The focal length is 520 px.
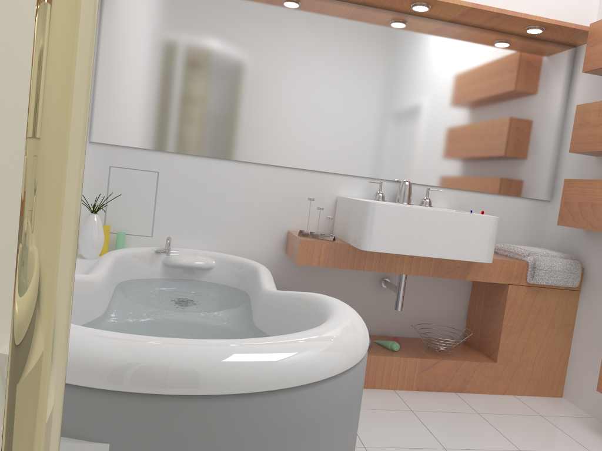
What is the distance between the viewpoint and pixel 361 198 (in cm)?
277

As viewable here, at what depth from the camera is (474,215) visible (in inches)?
93.7

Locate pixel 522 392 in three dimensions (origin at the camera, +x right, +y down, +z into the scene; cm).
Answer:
(116, 88, 274)

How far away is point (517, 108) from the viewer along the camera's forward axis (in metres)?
2.95

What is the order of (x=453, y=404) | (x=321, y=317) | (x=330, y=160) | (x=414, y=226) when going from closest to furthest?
(x=321, y=317), (x=414, y=226), (x=453, y=404), (x=330, y=160)

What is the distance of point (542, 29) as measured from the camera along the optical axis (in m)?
2.72

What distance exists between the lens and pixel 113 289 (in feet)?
6.92

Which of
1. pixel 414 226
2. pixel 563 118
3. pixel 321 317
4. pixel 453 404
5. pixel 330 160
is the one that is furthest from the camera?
pixel 563 118

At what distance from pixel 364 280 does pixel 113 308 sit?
1.44 meters

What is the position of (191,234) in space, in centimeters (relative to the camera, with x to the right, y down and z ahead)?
(-57, 5, 269)

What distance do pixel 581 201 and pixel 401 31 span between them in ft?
4.16

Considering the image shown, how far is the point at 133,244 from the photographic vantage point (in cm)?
265

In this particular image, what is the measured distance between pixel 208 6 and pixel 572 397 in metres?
2.73

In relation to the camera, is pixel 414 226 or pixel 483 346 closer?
pixel 414 226

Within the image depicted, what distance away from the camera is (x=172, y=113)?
2608 millimetres

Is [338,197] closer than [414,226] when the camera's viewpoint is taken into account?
No

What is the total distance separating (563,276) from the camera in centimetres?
267

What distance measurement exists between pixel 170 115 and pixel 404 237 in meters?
1.30

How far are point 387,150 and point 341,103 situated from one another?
36 cm

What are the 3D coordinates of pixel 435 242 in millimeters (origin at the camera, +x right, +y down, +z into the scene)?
(611, 76, 2359)

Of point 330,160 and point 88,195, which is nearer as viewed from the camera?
point 88,195

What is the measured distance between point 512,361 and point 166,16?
2479 millimetres

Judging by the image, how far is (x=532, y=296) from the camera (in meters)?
2.69
